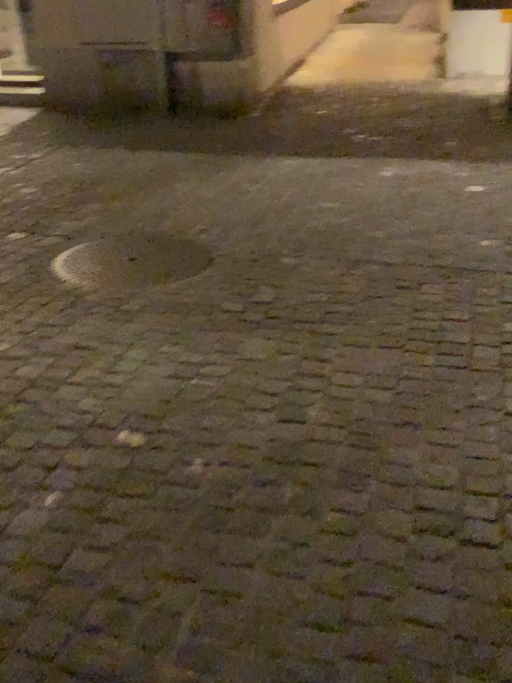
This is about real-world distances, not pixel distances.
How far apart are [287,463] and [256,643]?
2.04 feet

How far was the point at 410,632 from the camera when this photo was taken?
1.66m

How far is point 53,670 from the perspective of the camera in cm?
157

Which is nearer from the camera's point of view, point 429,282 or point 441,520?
point 441,520

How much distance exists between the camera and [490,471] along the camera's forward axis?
215 centimetres

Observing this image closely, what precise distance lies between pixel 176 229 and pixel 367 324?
58.9 inches

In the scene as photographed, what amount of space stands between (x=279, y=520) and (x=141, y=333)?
1.19 metres

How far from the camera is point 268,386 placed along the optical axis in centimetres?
256

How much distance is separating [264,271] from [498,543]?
1.90 meters

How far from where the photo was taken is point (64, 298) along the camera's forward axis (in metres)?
3.30

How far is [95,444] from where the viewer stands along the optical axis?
2266 millimetres

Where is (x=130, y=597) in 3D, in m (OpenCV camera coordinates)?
(-0.27, 0.55, 1.74)

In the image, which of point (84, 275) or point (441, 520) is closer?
point (441, 520)

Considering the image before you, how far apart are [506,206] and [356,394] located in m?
2.28

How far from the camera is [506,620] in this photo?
1.69 metres

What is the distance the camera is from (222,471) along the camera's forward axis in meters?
2.15

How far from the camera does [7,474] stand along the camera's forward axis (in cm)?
214

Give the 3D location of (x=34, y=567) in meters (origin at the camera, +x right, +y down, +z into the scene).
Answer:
(-0.50, 0.51, 1.83)

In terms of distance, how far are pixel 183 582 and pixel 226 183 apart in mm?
3462

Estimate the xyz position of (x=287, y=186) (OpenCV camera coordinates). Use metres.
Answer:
(0.19, -0.91, 4.80)
